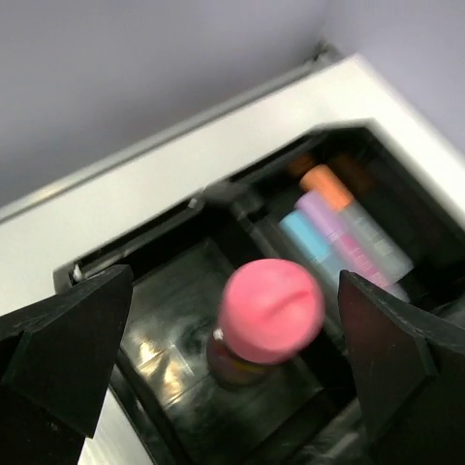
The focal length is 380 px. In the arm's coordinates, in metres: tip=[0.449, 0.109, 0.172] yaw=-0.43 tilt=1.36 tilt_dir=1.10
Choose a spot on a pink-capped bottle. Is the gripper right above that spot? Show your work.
Pink-capped bottle: at (270, 314)
Spot straight below the gripper: (224, 293)
Offset right in the image ≈ 0.020 m
Offset up in the image ≈ -0.010 m
Image right, in the arm's axes = (cos(yaw), sin(yaw)) = (cos(-0.43), sin(-0.43)) = (0.909, -0.417)
Image up, in the arm's axes = (-sin(yaw), cos(yaw)) = (0.417, 0.909)
Move = offset right · image right + offset up · image up = 0.020 · (0.909, -0.417) + (-0.010) · (0.417, 0.909) = (0.014, -0.017) m
New position = tip + move = (0.449, 0.109) + (0.014, -0.017) = (0.463, 0.092) m
Length of the move = √(0.014² + (-0.017)²) = 0.022 m
Lined up (within 0.02 m)? 0.022 ≥ 0.02, so no
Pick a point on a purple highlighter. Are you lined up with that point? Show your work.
Purple highlighter: at (311, 202)
Spot straight below the gripper: (224, 293)
Offset right in the image ≈ 0.083 m
Offset up in the image ≈ 0.115 m
Image right, in the arm's axes = (cos(yaw), sin(yaw)) = (cos(-0.43), sin(-0.43)) = (0.909, -0.417)
Image up, in the arm's axes = (-sin(yaw), cos(yaw)) = (0.417, 0.909)
Move = offset right · image right + offset up · image up = 0.083 · (0.909, -0.417) + 0.115 · (0.417, 0.909) = (0.123, 0.070) m
New position = tip + move = (0.449, 0.109) + (0.123, 0.070) = (0.572, 0.179) m
Length of the move = √(0.123² + 0.070²) = 0.142 m
Lined up (within 0.02 m)? 0.142 ≥ 0.02, so no
